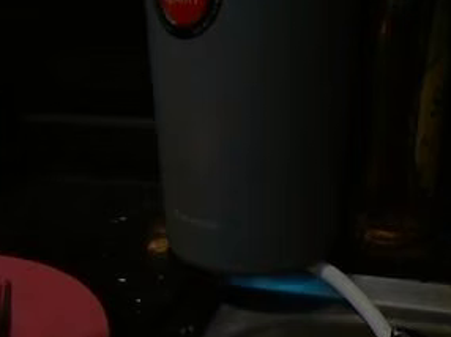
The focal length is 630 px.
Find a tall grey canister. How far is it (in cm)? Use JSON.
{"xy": [242, 70], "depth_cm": 31.9}
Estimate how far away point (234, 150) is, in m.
0.34
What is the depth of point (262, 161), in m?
0.34
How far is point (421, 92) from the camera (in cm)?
36.5
